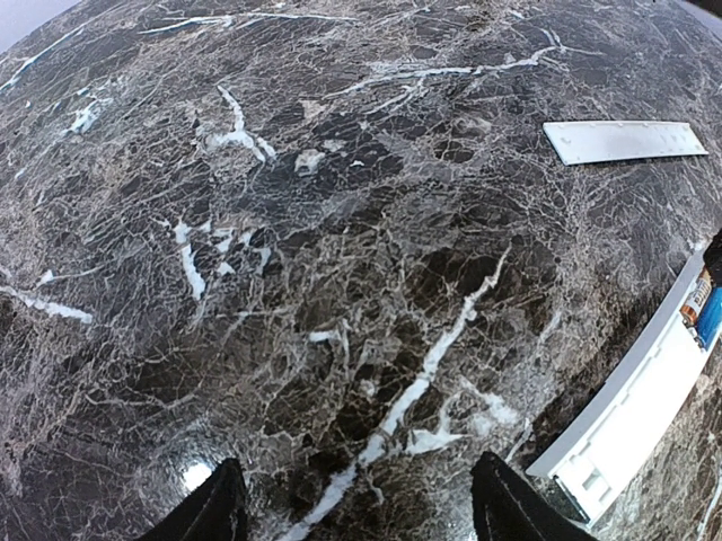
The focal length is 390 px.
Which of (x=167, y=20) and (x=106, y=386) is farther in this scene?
(x=167, y=20)

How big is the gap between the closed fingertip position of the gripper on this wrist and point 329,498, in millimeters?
38

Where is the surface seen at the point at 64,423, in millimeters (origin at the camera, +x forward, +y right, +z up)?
(125, -122, -64)

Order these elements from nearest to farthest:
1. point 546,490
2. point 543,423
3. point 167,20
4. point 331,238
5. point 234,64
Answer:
point 546,490
point 543,423
point 331,238
point 234,64
point 167,20

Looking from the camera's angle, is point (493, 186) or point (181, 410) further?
point (493, 186)

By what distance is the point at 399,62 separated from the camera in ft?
0.67

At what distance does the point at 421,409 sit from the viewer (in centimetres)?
13.2

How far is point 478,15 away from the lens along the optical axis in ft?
0.77

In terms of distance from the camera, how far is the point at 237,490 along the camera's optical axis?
0.09m

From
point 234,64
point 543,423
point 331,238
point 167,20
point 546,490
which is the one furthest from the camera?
point 167,20

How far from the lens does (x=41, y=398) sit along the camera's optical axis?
0.422 feet

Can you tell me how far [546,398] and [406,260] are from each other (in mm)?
79

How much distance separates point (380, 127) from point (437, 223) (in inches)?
2.34

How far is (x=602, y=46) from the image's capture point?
0.761 feet

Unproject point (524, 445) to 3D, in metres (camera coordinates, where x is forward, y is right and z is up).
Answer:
(0.126, 0.065, -0.065)

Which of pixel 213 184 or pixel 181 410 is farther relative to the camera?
pixel 213 184

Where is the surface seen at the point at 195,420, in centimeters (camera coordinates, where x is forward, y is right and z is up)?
(12.9, -5.8, -5.5)

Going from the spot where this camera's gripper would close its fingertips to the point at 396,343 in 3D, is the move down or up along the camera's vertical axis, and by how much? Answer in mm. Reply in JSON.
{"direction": "up", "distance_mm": 28}

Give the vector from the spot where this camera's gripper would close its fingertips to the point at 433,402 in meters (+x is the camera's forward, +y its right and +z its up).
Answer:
(0.041, 0.027, 0.007)

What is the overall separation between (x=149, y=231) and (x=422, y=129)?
0.14 meters

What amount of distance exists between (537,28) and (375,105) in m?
0.17

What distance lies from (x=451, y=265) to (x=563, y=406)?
7.4 centimetres

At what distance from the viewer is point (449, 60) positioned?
0.683 ft

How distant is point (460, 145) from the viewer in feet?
0.59

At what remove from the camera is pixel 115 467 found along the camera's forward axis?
0.12 metres

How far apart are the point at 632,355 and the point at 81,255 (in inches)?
9.77

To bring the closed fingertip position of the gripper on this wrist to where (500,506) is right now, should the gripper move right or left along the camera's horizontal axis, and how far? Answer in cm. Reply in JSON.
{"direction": "right", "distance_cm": 3.1}
